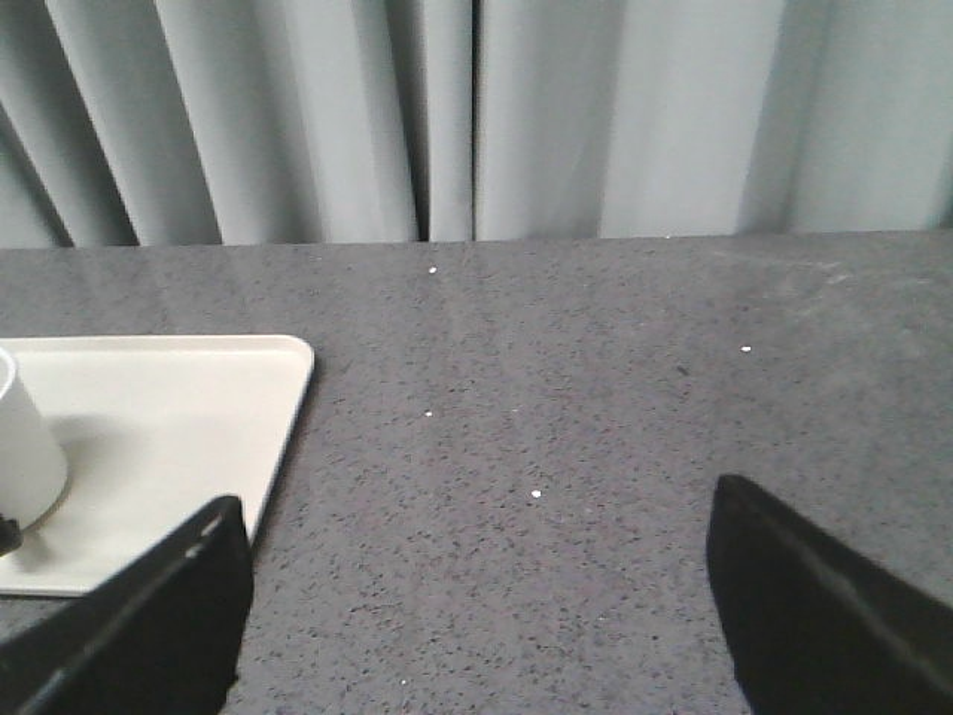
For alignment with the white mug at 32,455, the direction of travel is left.
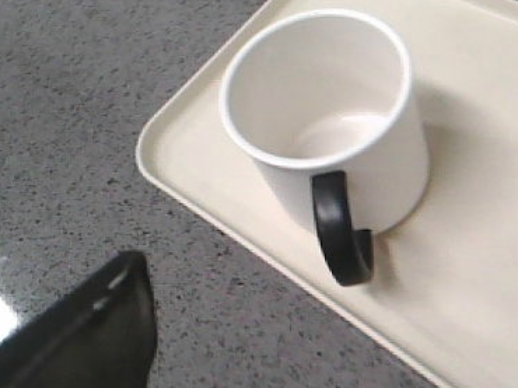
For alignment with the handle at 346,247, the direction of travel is left.
